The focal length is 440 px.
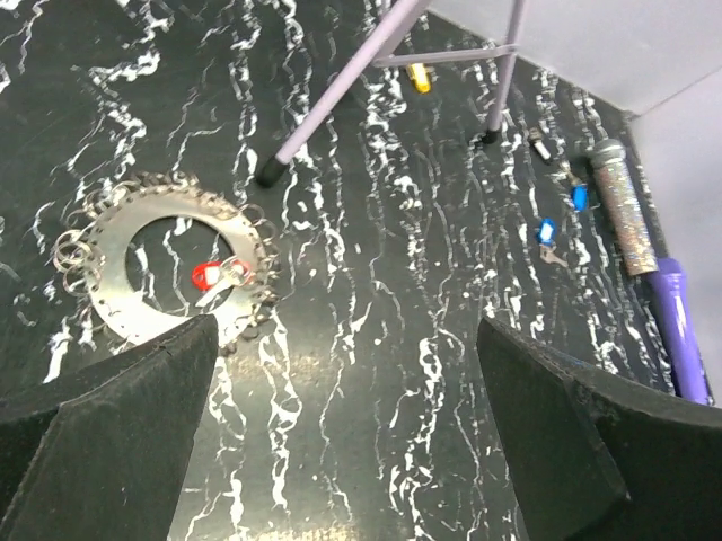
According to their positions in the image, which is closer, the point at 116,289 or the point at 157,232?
the point at 116,289

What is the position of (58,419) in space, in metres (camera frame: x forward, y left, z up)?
(0.069, 0.046, -0.023)

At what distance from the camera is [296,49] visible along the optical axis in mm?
495

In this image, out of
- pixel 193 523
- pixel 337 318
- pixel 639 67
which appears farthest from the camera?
pixel 639 67

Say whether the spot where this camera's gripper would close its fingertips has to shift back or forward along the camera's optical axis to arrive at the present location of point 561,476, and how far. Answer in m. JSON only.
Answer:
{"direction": "back", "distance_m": 0.057}

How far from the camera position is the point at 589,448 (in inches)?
3.20

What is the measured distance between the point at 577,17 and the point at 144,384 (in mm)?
829

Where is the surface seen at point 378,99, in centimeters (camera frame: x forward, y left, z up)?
(53.5, -3.1, 21.2)

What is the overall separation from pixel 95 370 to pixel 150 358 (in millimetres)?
11

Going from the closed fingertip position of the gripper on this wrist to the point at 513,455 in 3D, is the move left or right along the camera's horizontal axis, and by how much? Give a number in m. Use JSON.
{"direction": "right", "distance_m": 0.046}

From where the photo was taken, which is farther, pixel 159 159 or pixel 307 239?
pixel 307 239

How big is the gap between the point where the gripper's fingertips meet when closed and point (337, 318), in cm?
26.3

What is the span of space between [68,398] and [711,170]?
987 mm

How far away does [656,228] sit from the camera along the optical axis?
791mm

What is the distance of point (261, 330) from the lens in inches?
14.64

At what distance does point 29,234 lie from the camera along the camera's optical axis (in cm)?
31.1

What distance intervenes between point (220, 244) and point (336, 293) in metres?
0.115

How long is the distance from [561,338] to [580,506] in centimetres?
52.4

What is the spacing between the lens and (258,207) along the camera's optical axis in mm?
407

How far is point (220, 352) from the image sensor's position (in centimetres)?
34.9

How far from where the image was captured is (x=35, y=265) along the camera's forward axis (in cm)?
30.7

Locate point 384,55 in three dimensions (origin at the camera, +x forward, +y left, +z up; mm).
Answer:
(490, -35, 244)

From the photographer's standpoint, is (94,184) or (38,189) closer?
(38,189)

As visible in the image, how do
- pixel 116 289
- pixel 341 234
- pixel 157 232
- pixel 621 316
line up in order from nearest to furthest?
pixel 116 289 → pixel 157 232 → pixel 341 234 → pixel 621 316

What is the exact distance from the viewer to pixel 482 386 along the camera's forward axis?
470 mm

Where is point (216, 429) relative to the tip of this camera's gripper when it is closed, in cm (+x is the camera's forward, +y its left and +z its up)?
(18.1, 10.1, -9.9)

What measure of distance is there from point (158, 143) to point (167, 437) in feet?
1.094
